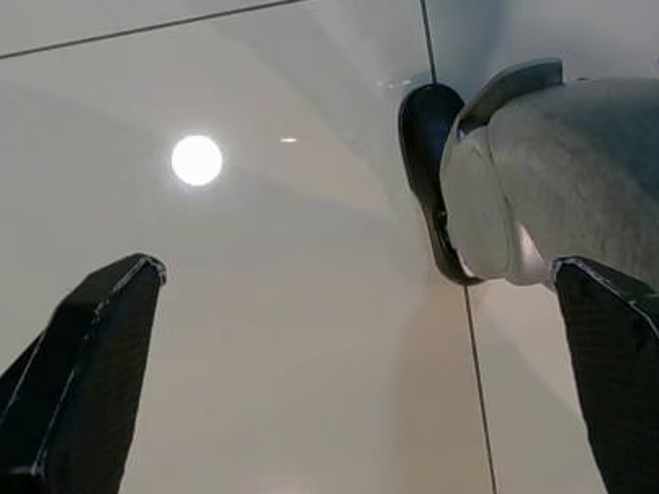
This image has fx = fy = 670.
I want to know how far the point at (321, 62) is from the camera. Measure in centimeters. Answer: 58.9
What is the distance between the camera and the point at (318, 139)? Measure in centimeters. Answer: 60.4
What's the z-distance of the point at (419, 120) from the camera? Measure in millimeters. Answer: 571
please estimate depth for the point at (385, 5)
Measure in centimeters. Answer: 57.8
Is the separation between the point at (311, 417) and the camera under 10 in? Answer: no
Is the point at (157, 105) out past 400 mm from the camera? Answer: yes
